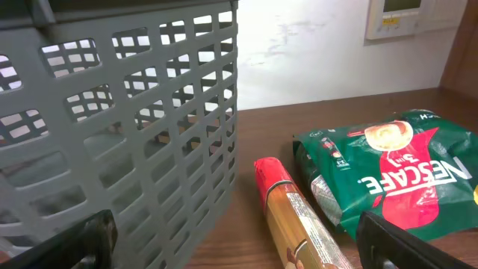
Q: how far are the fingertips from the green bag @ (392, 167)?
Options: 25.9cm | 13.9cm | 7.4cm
25.9cm
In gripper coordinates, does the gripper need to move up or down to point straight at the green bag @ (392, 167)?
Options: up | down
down
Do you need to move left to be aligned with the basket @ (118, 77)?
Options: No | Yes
Yes
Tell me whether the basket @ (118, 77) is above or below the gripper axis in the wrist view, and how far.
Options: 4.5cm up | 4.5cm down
4.5cm up
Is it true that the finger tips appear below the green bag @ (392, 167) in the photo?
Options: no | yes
yes
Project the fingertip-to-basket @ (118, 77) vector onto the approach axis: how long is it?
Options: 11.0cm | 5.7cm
5.7cm
